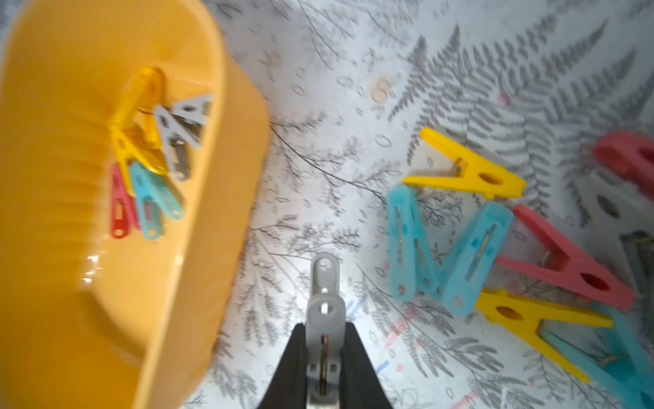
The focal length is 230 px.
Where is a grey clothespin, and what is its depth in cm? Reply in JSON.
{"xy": [328, 372], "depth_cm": 7.7}
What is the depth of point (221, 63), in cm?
9.4
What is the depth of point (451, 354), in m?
0.127
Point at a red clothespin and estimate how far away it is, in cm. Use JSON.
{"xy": [569, 269], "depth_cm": 10.5}
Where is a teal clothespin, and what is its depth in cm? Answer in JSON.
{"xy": [153, 193], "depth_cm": 16.8}
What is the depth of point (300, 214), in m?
0.153
